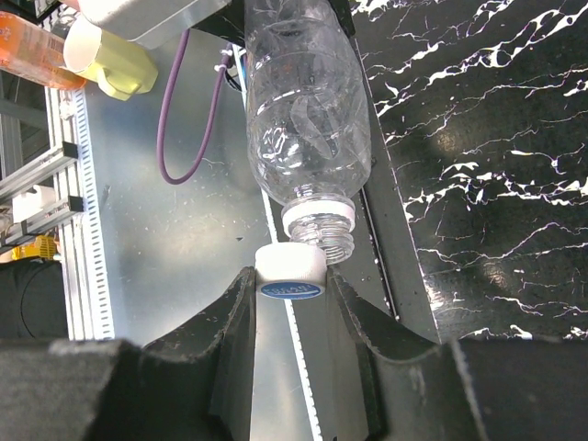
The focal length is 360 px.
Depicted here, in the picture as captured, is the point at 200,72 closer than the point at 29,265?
Yes

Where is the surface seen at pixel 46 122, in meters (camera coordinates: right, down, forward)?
(-1.477, -0.598, 2.090)

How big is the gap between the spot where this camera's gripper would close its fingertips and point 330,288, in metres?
0.030

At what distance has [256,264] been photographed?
0.143 metres

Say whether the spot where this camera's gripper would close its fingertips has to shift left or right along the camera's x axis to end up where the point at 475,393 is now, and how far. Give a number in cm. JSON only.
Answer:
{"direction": "right", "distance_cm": 1.7}

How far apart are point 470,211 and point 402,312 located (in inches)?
5.17

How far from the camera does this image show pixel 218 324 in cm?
8.5

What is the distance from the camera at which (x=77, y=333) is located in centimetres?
64.6

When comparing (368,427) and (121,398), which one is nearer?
(121,398)

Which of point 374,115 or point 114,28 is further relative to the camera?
point 374,115

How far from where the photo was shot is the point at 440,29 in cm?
39.9

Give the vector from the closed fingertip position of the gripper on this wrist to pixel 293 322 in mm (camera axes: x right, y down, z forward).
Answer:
(-3, 103, 303)

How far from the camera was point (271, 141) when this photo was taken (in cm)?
15.5

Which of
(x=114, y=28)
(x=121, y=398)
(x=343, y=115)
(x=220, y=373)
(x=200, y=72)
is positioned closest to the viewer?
(x=121, y=398)

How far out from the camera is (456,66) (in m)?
0.389

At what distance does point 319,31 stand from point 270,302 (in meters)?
0.358

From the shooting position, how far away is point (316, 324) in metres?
0.438

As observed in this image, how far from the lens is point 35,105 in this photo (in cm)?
209.3

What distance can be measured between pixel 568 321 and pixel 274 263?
0.333 m

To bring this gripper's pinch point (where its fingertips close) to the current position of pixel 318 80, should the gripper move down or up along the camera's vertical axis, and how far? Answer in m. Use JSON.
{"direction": "up", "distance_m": 0.082}

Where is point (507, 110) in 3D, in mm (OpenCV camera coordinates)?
(215, -116, 364)

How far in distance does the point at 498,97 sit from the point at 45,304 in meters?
0.908

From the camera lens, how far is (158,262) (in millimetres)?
564

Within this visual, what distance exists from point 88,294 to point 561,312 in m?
0.696

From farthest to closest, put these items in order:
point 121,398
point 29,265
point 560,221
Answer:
point 29,265 > point 560,221 > point 121,398

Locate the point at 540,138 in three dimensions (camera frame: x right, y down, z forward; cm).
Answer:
(23.9, -8.5, 35.0)
